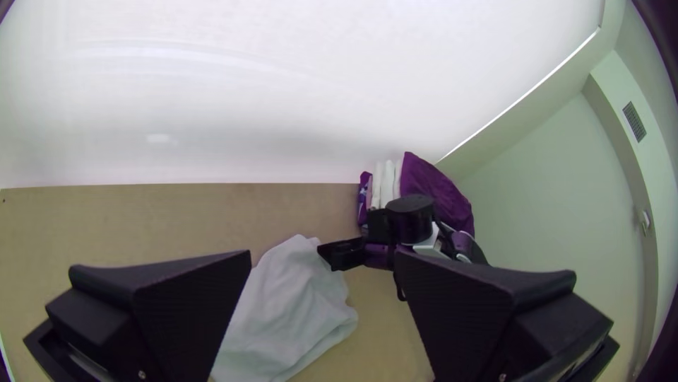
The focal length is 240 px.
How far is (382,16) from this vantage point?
308 mm

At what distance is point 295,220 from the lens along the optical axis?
53.0 centimetres

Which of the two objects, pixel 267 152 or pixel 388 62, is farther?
pixel 267 152

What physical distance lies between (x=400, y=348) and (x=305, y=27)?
27.57 inches

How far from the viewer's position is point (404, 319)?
559 mm

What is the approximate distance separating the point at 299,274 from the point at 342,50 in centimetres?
42.2

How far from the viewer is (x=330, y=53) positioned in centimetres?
36.0

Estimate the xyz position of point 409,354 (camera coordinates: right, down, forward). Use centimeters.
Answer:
(23.1, 41.6, 50.9)

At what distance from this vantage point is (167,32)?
21.8cm

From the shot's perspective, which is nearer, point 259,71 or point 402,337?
point 259,71

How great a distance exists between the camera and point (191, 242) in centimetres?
37.6

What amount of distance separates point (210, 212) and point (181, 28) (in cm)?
32.2

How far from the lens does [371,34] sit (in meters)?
0.340

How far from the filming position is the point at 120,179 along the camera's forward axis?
34.3 centimetres

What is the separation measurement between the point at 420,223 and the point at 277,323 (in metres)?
0.281

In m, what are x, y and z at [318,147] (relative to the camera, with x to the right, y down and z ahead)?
(-0.008, -0.122, 0.611)

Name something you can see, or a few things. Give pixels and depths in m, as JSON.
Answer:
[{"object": "shirt", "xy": [289, 311], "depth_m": 0.394}]

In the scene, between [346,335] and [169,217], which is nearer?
[169,217]
